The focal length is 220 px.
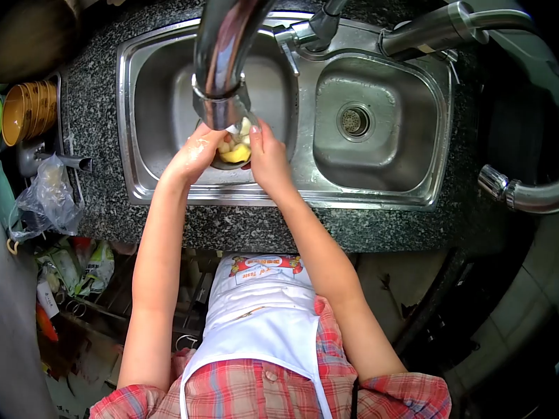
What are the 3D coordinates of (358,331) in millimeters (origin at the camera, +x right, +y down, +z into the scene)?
(112, 166, 249)

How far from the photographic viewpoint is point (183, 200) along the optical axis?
0.947 feet

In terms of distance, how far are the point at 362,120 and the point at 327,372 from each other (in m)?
0.58

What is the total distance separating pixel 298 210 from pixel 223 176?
0.665 feet

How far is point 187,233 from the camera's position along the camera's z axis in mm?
431

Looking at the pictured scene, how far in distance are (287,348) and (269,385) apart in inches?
2.47

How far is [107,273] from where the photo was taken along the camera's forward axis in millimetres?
836

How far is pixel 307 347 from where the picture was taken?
21.0cm

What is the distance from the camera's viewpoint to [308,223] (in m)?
0.32

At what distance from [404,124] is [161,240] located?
1.983ft

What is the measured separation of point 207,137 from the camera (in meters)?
0.27

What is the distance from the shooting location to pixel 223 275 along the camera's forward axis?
1.693ft

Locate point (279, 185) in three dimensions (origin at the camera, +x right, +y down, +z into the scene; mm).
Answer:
(0, -35, 318)

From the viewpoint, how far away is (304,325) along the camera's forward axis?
0.26 meters

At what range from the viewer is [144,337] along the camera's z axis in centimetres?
20.1

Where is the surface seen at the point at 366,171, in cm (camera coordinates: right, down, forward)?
(21.5, -9.4, 49.8)

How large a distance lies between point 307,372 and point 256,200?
30.4cm

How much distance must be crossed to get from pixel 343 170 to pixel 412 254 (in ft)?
1.81
